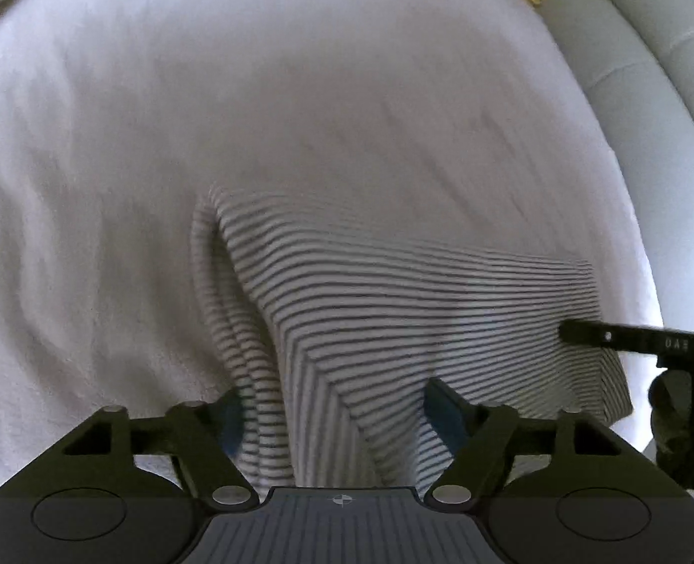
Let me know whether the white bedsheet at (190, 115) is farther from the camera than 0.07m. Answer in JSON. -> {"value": true}
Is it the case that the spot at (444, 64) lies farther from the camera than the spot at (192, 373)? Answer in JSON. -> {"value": true}
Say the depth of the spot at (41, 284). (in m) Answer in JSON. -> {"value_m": 0.112}
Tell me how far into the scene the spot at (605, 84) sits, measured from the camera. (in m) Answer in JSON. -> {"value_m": 0.732}
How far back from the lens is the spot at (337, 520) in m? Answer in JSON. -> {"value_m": 0.056}
